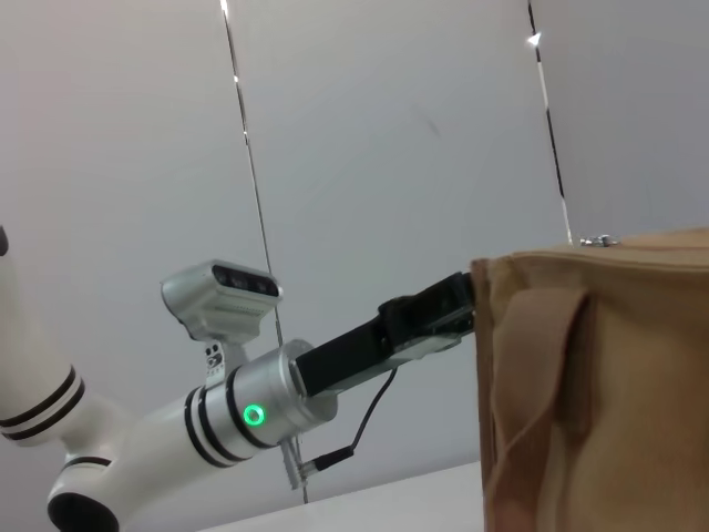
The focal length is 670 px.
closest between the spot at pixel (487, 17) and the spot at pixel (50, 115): The spot at pixel (50, 115).
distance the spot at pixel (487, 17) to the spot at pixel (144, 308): 58.1 cm.
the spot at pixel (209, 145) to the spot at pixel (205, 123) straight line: 2.7 cm.
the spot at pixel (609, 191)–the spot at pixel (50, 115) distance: 66.0 cm.
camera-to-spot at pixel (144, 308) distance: 76.0 cm.
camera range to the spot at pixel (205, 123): 79.7 cm.
